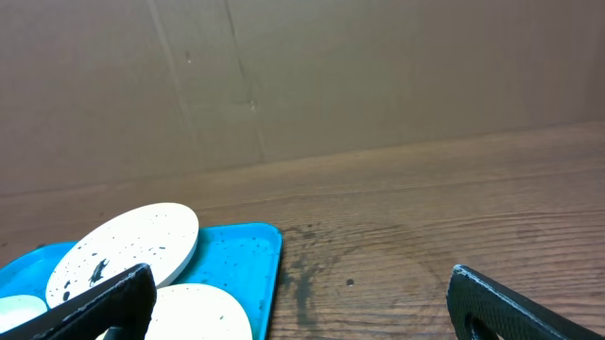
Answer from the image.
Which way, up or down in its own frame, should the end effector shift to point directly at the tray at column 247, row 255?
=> Down.
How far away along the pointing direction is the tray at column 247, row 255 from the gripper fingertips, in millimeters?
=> ~233 millimeters.
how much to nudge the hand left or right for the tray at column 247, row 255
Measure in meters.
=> 0.068 meters left.
